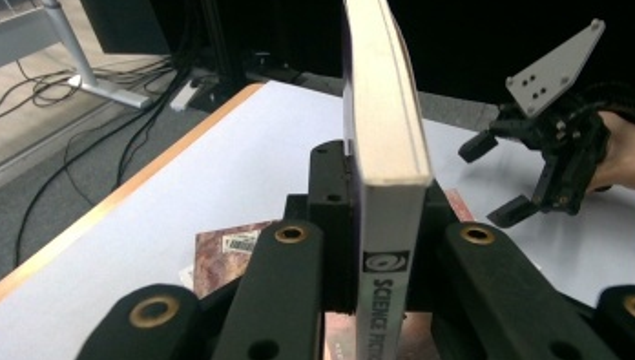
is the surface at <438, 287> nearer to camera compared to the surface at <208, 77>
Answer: Yes
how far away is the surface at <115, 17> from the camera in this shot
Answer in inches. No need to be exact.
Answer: 71 inches
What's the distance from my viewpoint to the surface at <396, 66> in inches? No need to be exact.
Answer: 3 inches
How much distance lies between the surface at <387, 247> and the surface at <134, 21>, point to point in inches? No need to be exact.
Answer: 80 inches
